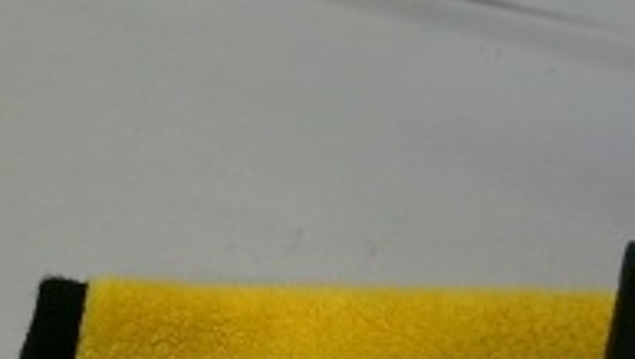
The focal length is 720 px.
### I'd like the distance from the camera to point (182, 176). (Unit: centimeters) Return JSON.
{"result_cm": 19.8}

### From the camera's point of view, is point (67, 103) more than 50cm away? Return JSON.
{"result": false}

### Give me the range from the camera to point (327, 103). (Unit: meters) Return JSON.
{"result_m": 0.210}

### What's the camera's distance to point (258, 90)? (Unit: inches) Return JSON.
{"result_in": 8.6}

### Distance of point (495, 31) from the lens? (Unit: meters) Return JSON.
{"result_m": 0.222}

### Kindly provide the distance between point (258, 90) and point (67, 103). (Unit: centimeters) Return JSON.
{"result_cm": 6.3}

